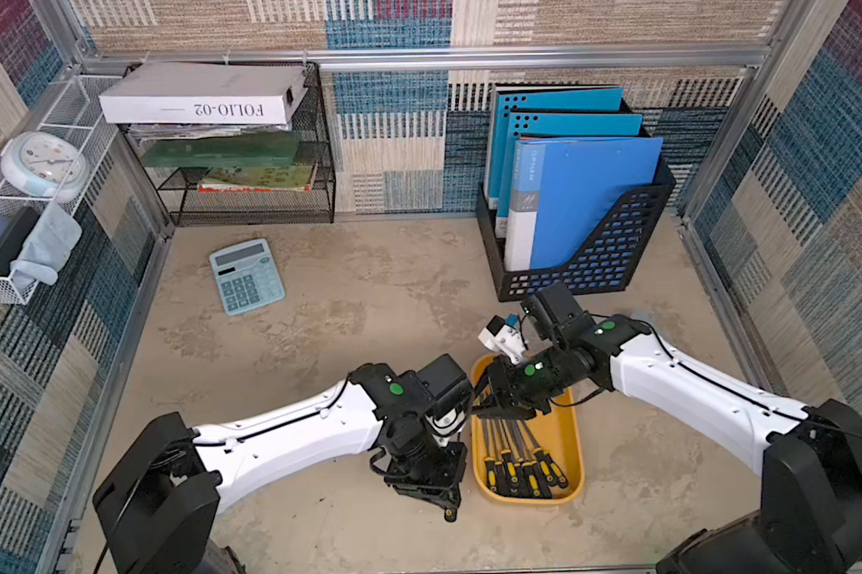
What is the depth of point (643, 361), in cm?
58.1
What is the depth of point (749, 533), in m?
0.52
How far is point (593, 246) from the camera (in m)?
0.99
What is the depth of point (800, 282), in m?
0.94
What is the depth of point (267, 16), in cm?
91.0
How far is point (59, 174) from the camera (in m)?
0.76
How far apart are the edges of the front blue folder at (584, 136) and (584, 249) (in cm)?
19.9
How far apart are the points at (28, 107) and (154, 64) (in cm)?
20.0
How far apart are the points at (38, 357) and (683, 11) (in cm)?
118.1
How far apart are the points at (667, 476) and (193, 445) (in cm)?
73.8
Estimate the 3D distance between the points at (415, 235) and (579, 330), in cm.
57.0
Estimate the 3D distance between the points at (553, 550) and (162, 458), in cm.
60.6
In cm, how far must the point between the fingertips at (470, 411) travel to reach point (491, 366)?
8.7
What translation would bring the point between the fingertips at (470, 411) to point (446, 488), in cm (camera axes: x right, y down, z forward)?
-4.5, 5.7, -14.1
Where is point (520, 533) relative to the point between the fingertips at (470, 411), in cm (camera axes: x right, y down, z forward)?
7.7, 18.8, 1.8
